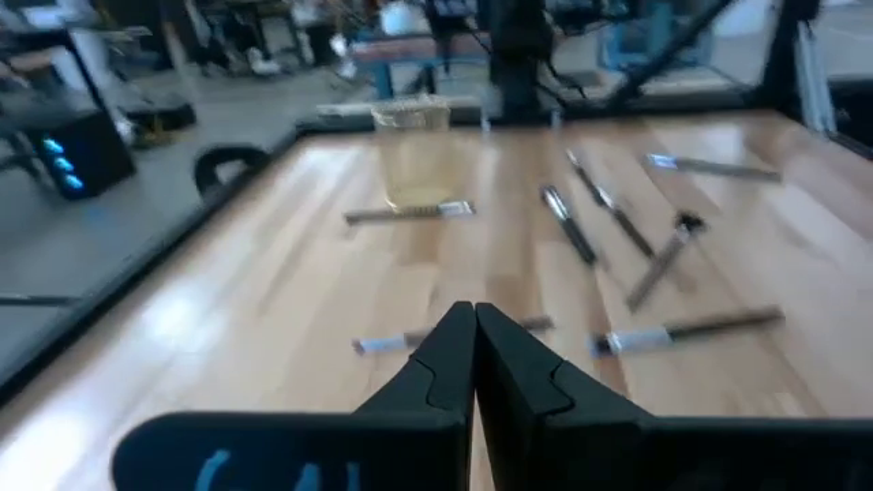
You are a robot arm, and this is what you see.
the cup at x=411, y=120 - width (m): 0.082
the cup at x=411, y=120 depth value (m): 0.468
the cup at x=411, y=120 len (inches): 4.6
